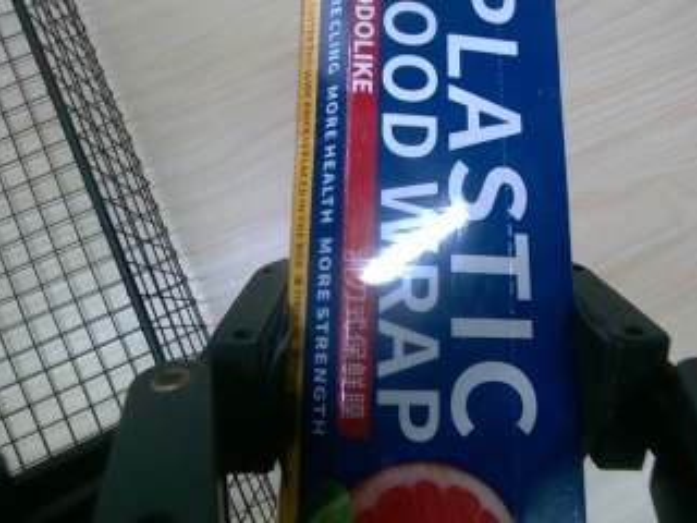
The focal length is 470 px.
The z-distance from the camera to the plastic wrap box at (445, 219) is 79 millimeters.
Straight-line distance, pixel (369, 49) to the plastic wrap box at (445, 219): 35 millimeters.
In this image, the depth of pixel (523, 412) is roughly 74 millimeters.
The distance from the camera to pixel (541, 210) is 80 millimeters.
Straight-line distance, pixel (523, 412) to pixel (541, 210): 34 millimeters.
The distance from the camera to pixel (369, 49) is 86 millimeters.
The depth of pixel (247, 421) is 72 millimeters.
